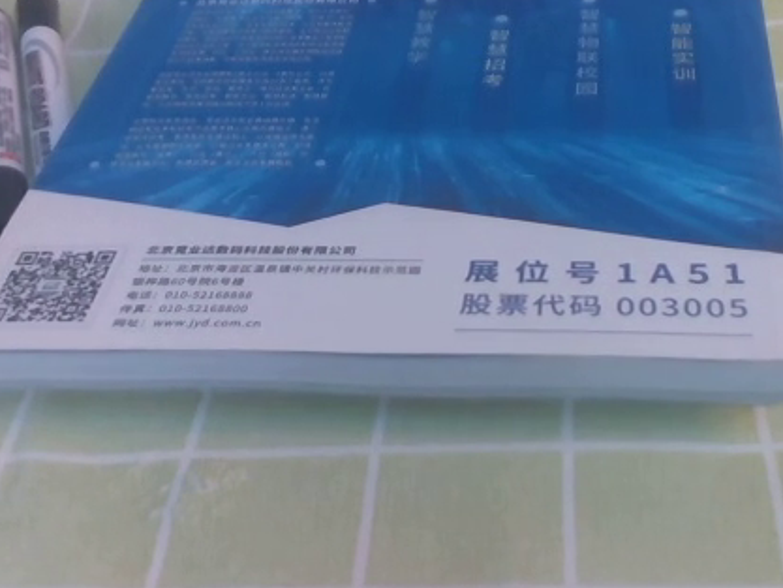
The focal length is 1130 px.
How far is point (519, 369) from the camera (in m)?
0.263
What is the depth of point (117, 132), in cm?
33.4
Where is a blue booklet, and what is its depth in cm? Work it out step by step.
Location: (442, 85)
Edges: (68, 123), (780, 123)
Size in pixels = 780 - 68 = 712 px
True size: about 20.6 cm
Distance = focal length * true size / size in pixels = 1130 * 20.6 / 712 = 32.7 cm
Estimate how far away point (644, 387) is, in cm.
26.3
